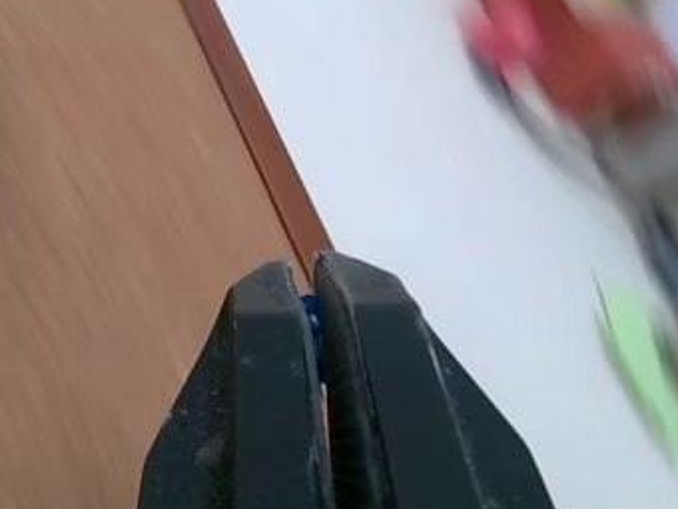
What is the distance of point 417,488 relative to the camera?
0.211 ft

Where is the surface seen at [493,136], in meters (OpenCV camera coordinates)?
(0.088, -0.068, 0.466)

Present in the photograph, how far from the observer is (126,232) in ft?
0.71

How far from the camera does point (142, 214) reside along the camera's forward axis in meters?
0.23

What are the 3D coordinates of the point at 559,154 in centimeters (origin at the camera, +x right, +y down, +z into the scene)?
(13.8, -6.4, 52.1)

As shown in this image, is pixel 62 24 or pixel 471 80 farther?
pixel 471 80

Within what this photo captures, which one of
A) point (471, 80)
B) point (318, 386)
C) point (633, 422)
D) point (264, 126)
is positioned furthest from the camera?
point (471, 80)

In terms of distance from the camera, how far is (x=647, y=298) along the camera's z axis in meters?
0.48

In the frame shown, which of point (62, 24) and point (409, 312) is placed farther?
point (62, 24)

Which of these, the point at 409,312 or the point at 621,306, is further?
the point at 621,306

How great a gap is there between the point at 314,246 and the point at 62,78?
100 mm

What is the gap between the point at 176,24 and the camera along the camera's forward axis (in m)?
0.29

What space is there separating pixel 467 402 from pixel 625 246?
1.513 ft

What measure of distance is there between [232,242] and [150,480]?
0.600ft

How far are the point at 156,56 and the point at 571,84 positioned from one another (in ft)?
1.19

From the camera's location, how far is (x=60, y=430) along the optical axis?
0.17 meters

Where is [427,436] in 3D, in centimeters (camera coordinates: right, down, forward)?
(0.7, 1.5, 6.8)

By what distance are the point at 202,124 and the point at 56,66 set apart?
0.05 metres

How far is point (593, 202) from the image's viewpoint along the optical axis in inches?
20.12

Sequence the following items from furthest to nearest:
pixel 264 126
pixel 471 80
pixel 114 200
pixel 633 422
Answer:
pixel 471 80
pixel 633 422
pixel 264 126
pixel 114 200

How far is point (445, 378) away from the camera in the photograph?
74 mm

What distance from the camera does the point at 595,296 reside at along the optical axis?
43.9 centimetres
